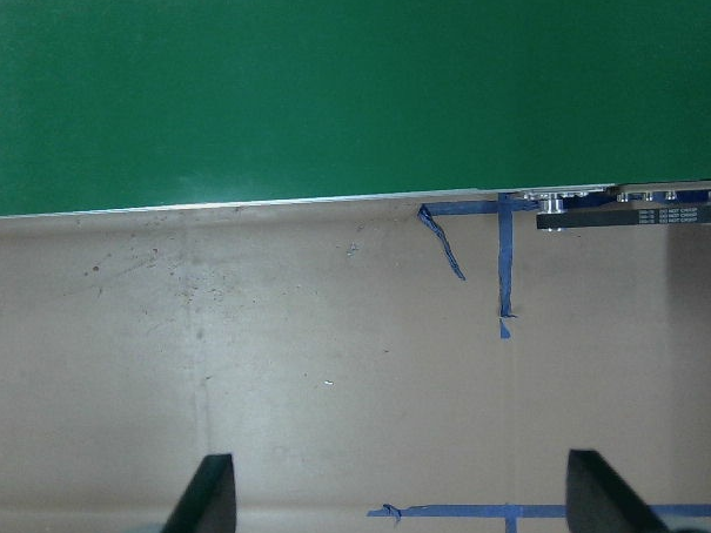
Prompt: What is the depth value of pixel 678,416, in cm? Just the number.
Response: 41.4

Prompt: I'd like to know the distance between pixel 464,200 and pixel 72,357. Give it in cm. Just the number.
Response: 34.8

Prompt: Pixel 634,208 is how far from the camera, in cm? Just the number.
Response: 35.1

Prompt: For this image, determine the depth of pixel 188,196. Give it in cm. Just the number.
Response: 35.9

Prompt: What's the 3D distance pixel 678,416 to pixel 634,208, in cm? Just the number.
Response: 17.8

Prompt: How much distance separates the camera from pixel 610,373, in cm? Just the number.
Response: 41.7

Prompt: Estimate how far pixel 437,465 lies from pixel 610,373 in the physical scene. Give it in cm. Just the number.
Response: 15.2

